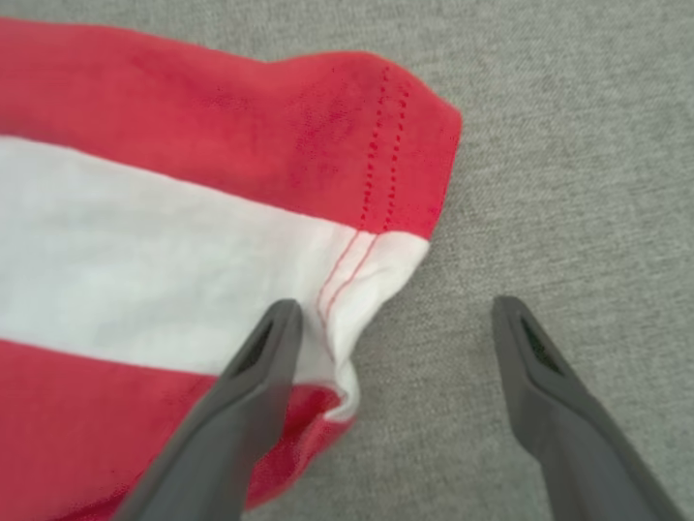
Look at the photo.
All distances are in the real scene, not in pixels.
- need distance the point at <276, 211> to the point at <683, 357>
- 0.093 metres
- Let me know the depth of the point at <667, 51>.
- 0.119 metres
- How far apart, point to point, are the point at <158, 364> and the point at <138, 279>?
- 0.017 metres
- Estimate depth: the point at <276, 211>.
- 0.103 metres
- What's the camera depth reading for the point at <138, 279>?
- 0.098 metres
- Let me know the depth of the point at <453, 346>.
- 0.102 metres
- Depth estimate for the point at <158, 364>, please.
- 0.095 metres
